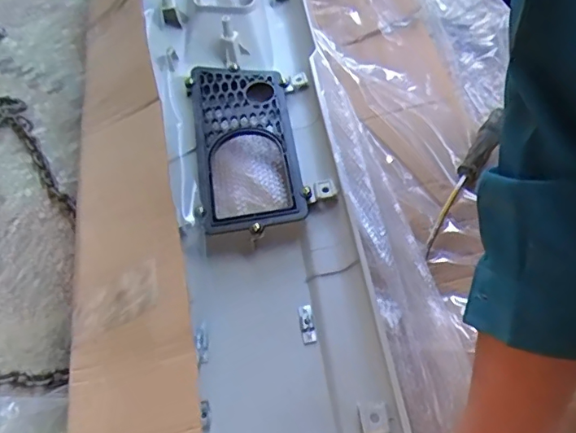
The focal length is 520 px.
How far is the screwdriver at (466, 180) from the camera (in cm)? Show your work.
Edges: (503, 110), (425, 254)
Physical size across the line of sight ≈ 19.0 cm
Size in pixels = √((503 − 425)² + (254 − 110)²) = 164 px
Depth = focal length × physical size / size in pixels = 520 × 19.0 / 164 = 60.2 cm
